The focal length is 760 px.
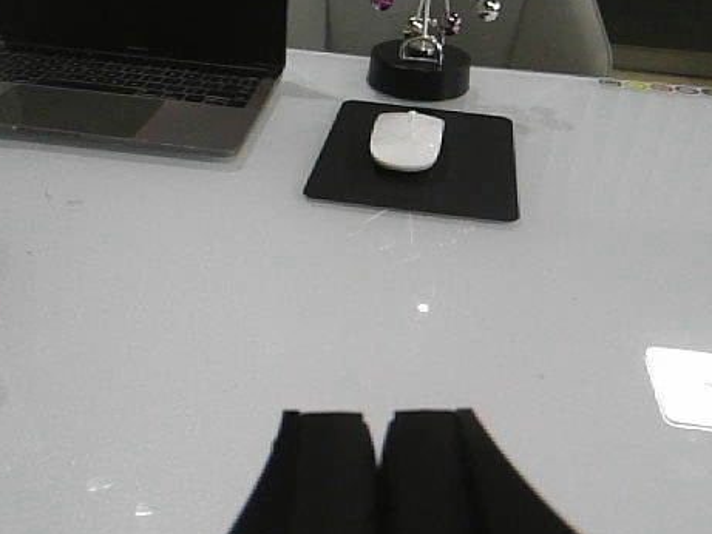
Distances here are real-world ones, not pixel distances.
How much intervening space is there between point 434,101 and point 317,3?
0.315 meters

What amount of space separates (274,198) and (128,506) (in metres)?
0.287

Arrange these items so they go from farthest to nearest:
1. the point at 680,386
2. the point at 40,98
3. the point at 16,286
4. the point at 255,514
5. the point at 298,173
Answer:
the point at 40,98 > the point at 298,173 > the point at 16,286 > the point at 680,386 > the point at 255,514

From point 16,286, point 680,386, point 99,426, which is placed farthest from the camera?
point 16,286

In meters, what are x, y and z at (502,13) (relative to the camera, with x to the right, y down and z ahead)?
(0.188, -0.325, 0.972)

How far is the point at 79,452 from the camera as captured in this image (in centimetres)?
35.4

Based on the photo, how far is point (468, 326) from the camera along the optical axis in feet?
1.486

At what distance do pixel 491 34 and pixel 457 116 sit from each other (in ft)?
1.020

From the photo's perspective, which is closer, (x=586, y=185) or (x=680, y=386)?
(x=680, y=386)

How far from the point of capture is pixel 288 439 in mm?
106

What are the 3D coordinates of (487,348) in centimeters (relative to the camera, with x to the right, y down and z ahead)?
(7.6, 4.7, 43.7)

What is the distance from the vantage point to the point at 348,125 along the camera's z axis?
0.692 metres

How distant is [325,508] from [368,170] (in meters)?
0.535

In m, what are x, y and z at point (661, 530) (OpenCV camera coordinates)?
(0.135, 0.116, 0.337)

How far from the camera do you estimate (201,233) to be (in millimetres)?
521

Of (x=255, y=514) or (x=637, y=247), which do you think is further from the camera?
(x=637, y=247)

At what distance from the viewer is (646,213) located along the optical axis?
0.589 meters

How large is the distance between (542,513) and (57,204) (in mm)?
517

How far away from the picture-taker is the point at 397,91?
2.504 ft

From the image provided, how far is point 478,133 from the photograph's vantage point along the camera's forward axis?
695mm

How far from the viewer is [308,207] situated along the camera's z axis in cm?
56.2

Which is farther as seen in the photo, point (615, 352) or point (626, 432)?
point (615, 352)

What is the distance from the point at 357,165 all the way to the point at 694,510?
368 mm
